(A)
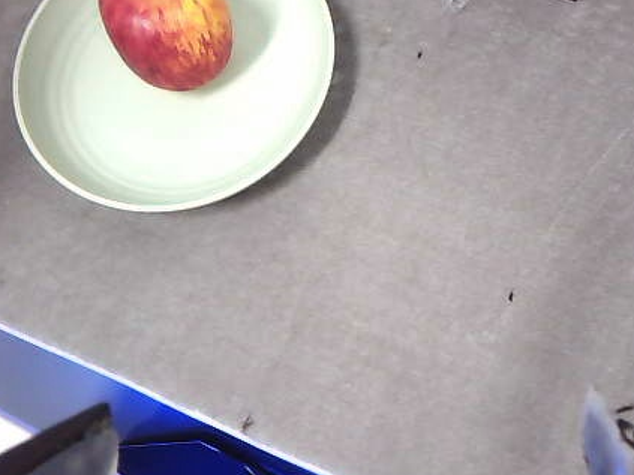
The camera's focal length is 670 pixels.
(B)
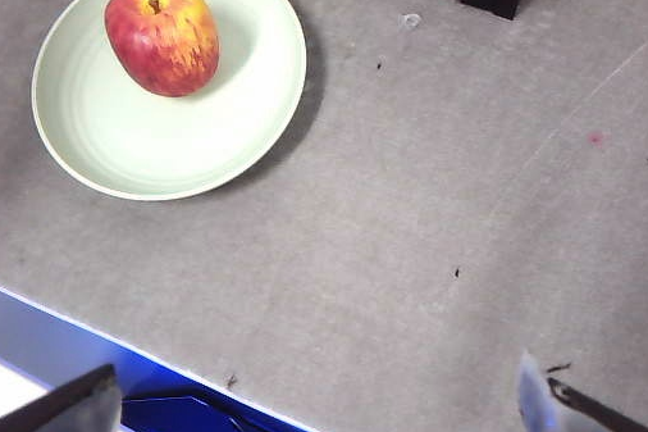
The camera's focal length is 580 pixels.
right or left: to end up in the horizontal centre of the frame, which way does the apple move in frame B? right
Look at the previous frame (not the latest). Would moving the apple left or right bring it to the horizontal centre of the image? right
